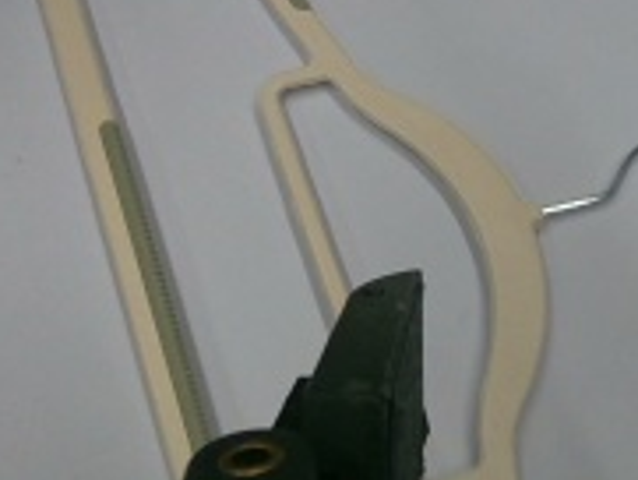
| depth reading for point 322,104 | 0.276 metres |
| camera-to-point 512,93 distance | 0.274 metres |
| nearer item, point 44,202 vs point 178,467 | point 178,467 |
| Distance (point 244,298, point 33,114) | 0.096 metres |
